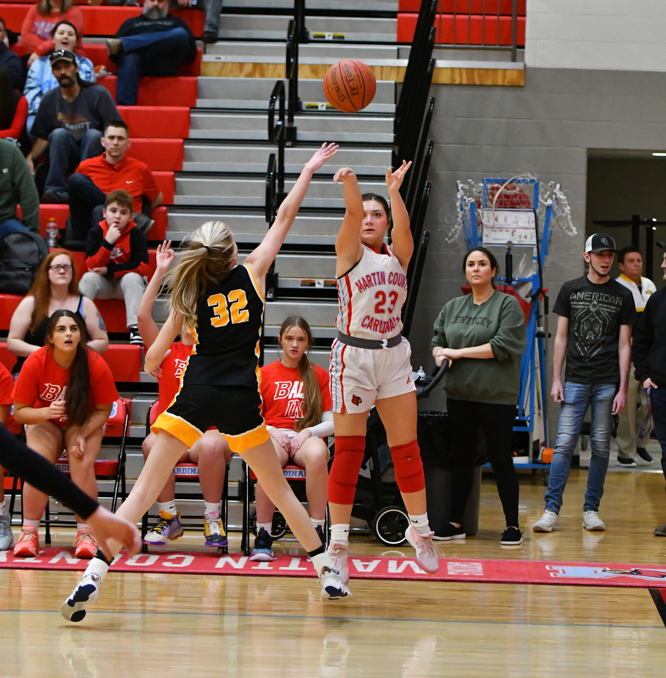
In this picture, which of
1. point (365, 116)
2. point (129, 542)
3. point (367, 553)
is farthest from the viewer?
point (365, 116)

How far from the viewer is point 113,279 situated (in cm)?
1232

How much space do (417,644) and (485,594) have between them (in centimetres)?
141

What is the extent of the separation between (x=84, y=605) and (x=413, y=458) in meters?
1.68

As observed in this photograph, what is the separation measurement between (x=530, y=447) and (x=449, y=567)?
18.4 ft

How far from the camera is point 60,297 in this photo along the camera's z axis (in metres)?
10.9

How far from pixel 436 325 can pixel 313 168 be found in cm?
338

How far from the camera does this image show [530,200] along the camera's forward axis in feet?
51.1

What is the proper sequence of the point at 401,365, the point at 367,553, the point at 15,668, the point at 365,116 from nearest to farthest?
the point at 15,668 < the point at 401,365 < the point at 367,553 < the point at 365,116

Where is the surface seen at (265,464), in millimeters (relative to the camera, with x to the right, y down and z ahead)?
(-268, 501, 7207)

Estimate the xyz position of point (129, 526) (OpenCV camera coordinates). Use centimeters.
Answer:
(-45, 41, 394)

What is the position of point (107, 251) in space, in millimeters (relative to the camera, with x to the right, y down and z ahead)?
(-1505, -587, 12047)

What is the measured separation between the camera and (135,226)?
40.7ft

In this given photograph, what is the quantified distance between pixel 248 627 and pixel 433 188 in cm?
911

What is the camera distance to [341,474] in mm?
7906

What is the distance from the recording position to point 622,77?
15797mm

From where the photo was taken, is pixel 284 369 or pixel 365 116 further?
pixel 365 116

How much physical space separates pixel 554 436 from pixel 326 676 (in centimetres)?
962

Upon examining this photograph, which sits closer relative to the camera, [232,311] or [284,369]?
[232,311]

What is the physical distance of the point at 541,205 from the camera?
15586 millimetres

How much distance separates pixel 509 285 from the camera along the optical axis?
14500mm

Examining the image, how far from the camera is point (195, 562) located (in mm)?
9117

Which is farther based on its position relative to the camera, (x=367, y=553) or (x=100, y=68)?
(x=100, y=68)
